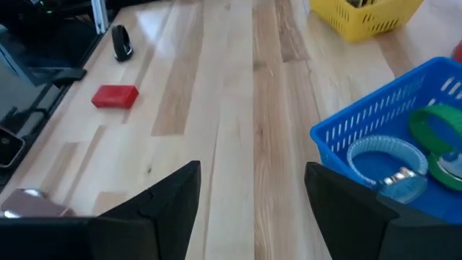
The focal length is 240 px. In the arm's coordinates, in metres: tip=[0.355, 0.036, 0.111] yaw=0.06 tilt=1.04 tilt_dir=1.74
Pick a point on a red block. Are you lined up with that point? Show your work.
Red block: at (114, 96)
Where the gripper would land if lowered straight down: (269, 240)
Gap right in the image ≈ -0.204 m
Gap up in the image ≈ 0.202 m
Image right, in the arm's axes = (cos(yaw), sin(yaw)) = (cos(0.06), sin(0.06)) = (0.998, 0.060)
Image up, in the arm's axes = (-sin(yaw), cos(yaw)) = (-0.060, 0.998)
Move = gap right × image right + gap up × image up = -0.204 × (0.998, 0.060) + 0.202 × (-0.060, 0.998) = (-0.216, 0.189) m
Target = tip + move = (0.355, 0.036) + (-0.216, 0.189) = (0.139, 0.225) m
Length of the move = √((-0.216)² + 0.189²) = 0.287 m
Lined up (within 0.02 m)? 0.287 ≥ 0.02, so no
